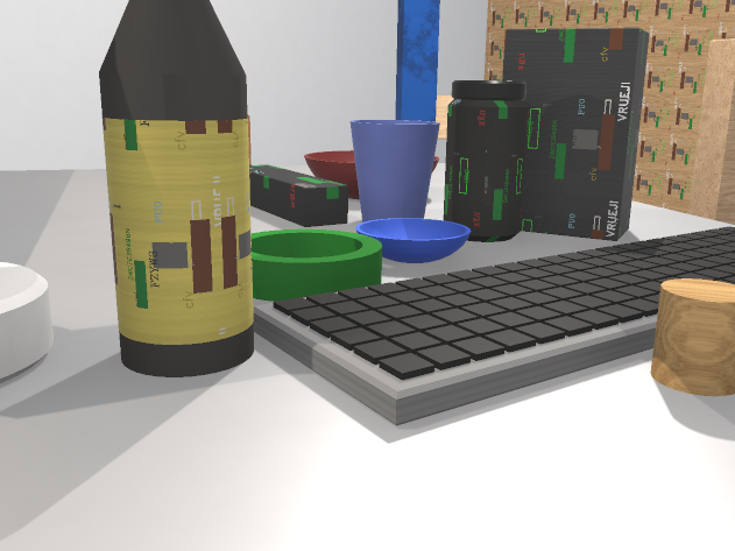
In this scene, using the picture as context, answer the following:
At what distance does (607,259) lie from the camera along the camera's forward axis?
0.470 m

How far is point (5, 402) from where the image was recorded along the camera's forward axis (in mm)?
290

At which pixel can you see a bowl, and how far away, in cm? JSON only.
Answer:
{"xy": [415, 231], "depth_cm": 57.2}

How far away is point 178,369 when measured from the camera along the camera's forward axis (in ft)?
1.035

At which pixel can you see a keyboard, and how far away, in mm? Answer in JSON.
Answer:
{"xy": [532, 315], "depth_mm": 352}

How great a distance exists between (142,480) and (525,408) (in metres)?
0.147

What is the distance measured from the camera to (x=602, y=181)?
23.71 inches

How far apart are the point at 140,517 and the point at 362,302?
17.7 cm

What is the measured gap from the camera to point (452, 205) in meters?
0.599

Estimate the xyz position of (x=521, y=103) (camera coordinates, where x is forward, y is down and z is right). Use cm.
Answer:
(57.8, -13.8, 12.3)

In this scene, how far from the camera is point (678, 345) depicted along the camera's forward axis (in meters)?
0.304

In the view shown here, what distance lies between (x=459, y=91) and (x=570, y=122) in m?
0.102

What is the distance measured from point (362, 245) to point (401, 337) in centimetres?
15.7

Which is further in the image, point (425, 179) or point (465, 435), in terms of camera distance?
point (425, 179)

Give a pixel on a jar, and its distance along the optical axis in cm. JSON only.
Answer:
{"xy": [486, 157], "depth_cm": 57.4}

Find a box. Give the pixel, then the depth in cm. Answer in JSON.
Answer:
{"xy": [579, 126], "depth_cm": 60.2}

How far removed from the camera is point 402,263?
0.521 m

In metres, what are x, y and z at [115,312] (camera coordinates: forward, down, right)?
(0.403, 0.020, -0.138)

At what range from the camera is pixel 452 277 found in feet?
1.374

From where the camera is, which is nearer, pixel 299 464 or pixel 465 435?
pixel 299 464
